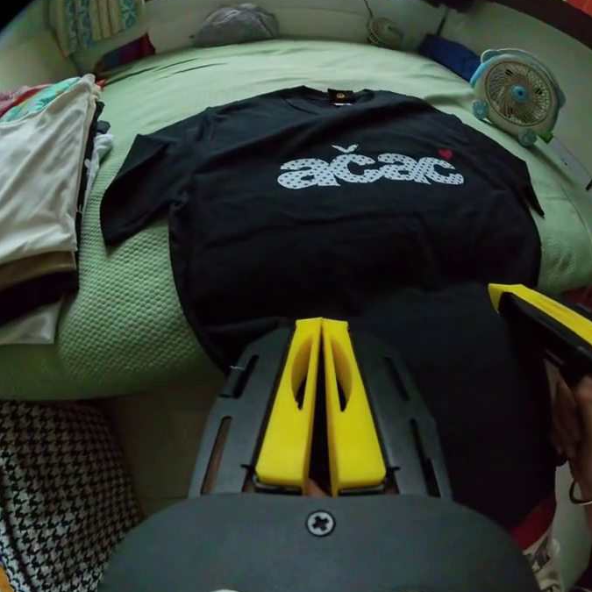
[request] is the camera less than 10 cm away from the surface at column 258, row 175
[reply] no
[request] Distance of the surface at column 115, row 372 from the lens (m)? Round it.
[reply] 0.22 m
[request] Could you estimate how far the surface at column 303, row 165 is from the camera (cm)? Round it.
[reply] 30 cm
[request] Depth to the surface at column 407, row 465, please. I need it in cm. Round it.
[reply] 5 cm
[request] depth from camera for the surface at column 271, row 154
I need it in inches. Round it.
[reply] 12 in
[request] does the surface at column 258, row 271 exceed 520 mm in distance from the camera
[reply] no
